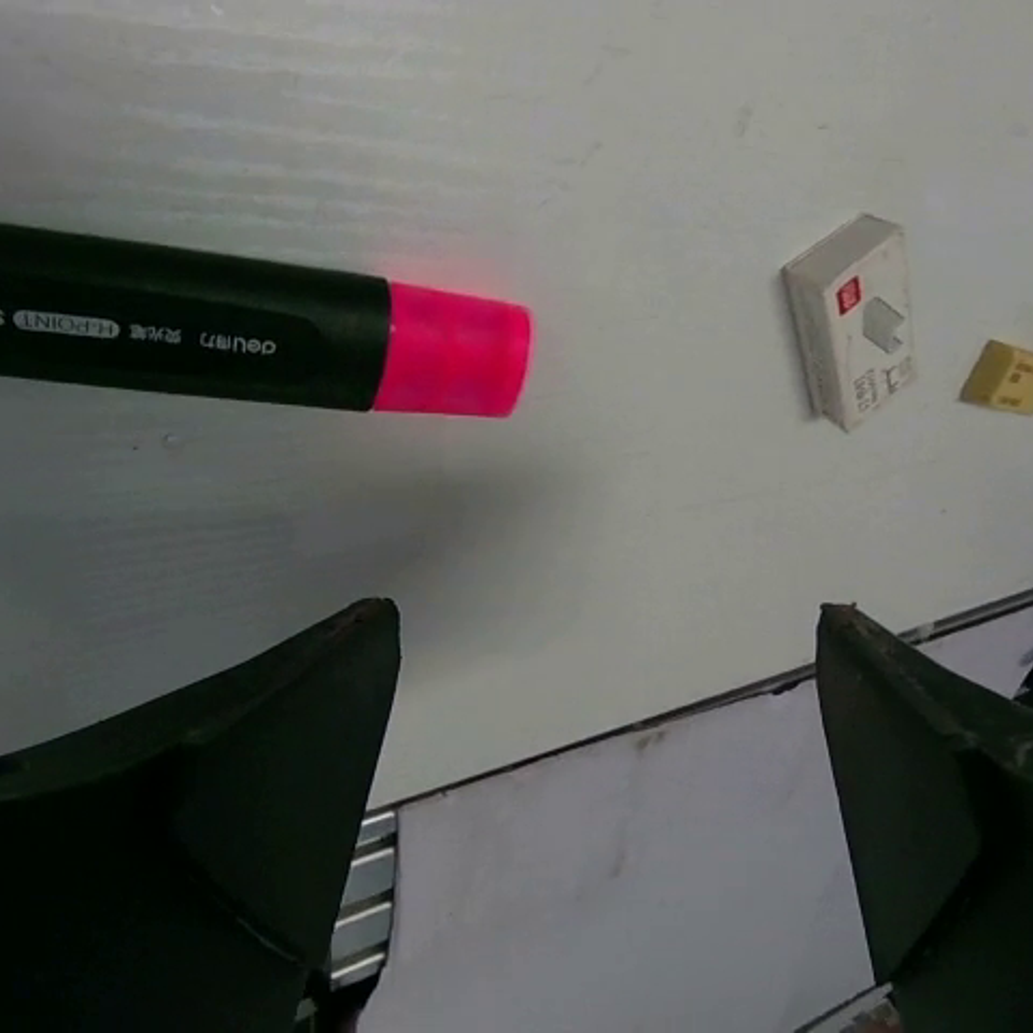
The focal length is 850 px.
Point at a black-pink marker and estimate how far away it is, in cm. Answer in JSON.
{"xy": [220, 328], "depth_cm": 14.7}
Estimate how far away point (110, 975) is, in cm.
7.1
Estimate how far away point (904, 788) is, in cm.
9.9
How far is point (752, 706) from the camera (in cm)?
34.1
